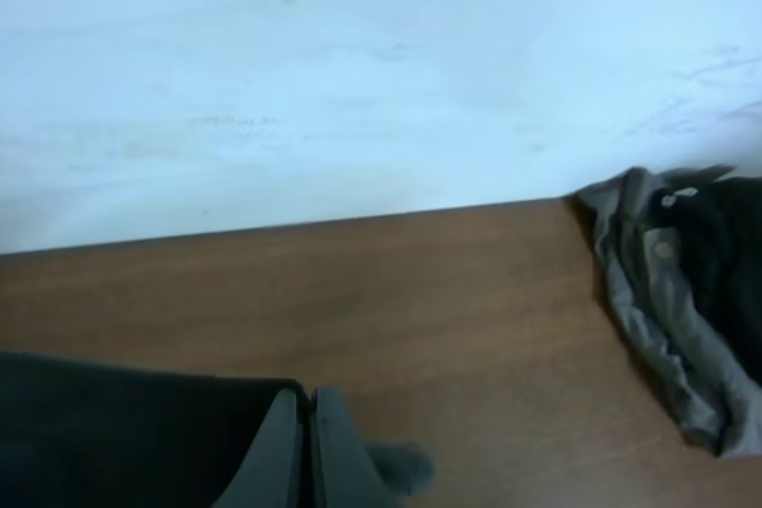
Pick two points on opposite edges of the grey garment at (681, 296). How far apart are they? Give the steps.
Physical size: about 26.5 cm
Endpoints: (640, 168), (732, 454)
Size in the image = sqrt((732 - 640)^2 + (454 - 168)^2) = 300 px
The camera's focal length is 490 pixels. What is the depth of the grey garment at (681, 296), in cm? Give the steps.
Depth = focal length * physical size / size in the image = 490 * 26.5 / 300 = 43.3 cm
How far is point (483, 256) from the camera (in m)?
0.461
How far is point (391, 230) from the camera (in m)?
0.449
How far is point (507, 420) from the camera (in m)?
0.396
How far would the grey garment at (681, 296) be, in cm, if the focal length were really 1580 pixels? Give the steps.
Depth = focal length * physical size / size in the image = 1580 * 26.5 / 300 = 139.6 cm
